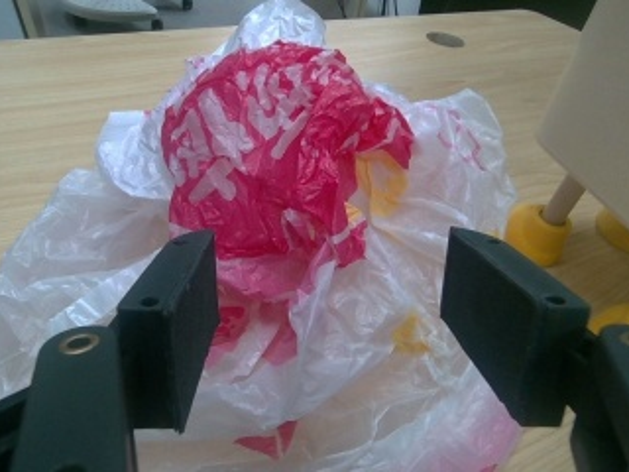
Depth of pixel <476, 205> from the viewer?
It's roughly 188 mm from the lens.
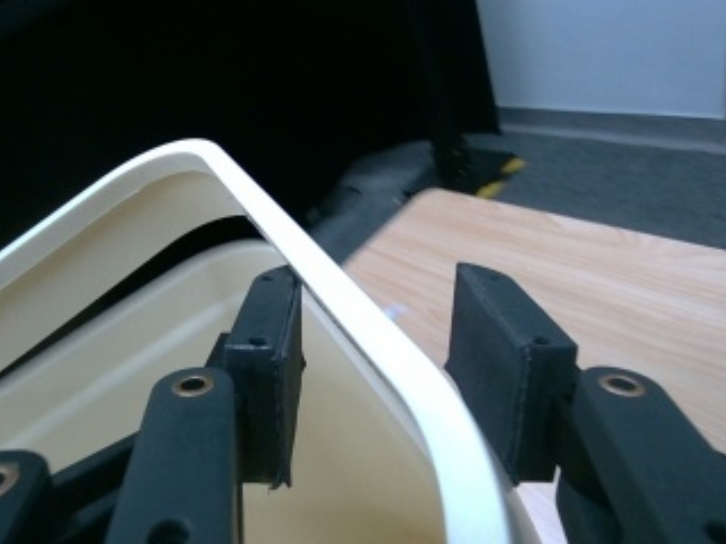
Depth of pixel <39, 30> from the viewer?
It's roughly 986 mm from the lens.
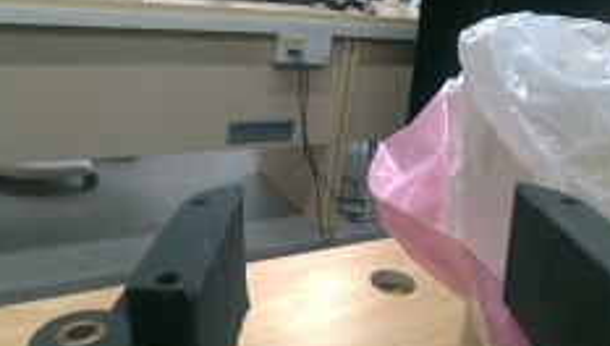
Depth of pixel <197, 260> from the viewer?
It's roughly 80 mm from the lens.
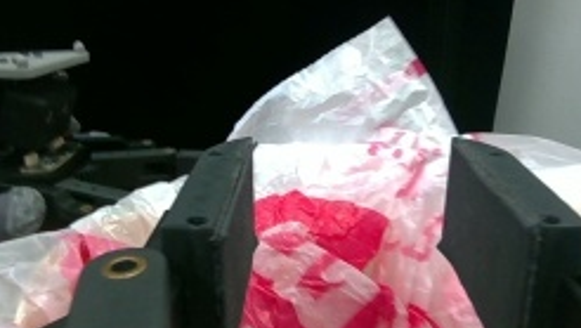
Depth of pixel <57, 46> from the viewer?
It's roughly 1190 mm from the lens.
